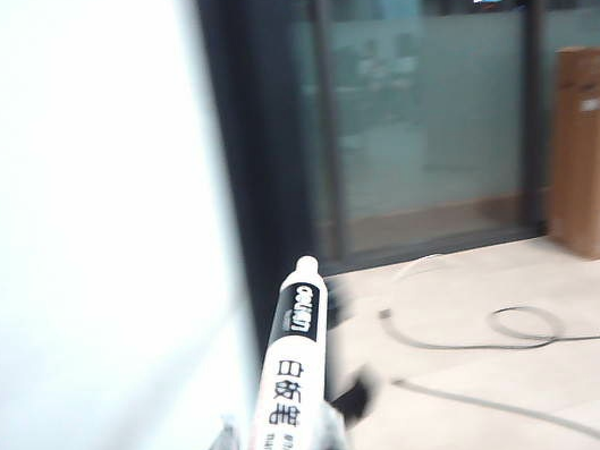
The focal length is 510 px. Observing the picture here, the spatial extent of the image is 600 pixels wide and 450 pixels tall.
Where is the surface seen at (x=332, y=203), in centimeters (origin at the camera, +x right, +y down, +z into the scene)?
(15.4, -10.1, 240.3)

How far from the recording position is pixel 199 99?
0.197 m

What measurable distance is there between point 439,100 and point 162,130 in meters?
2.370

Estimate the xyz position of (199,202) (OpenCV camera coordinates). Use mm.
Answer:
(-40, -9, 208)

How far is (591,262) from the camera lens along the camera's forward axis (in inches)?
99.07

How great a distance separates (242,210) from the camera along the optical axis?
8.26 inches

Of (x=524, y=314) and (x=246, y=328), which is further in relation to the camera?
(x=524, y=314)

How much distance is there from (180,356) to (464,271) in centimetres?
248.4

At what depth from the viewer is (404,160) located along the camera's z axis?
2434 millimetres

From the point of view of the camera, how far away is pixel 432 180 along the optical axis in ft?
8.238

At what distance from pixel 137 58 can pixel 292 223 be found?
0.082 metres

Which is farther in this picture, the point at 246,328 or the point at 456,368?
the point at 456,368

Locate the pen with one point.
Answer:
(290, 385)

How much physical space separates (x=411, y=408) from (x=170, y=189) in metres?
1.548

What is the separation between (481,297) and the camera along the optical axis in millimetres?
2251

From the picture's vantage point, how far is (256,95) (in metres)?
0.190

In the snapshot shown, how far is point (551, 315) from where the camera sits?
204.7 centimetres

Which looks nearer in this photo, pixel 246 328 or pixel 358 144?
pixel 246 328
